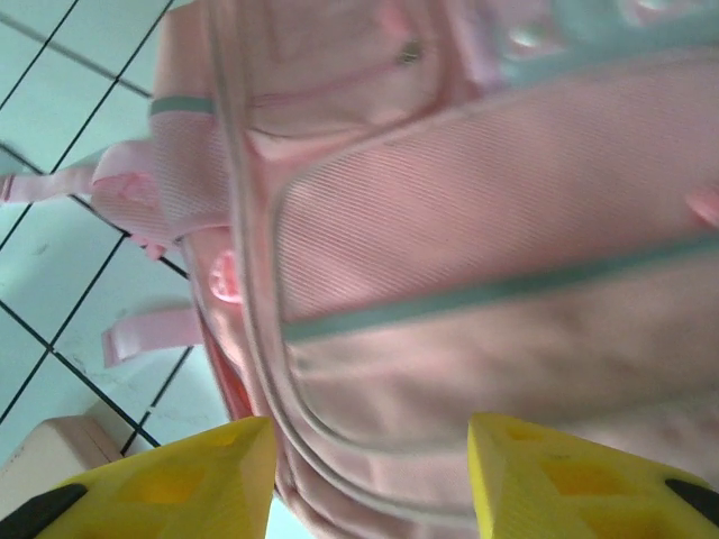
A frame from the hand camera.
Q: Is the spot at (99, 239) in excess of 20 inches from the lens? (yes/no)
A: no
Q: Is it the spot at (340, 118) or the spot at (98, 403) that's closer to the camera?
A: the spot at (340, 118)
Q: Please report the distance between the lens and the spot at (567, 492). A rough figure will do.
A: 3 inches
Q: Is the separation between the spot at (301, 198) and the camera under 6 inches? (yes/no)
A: no
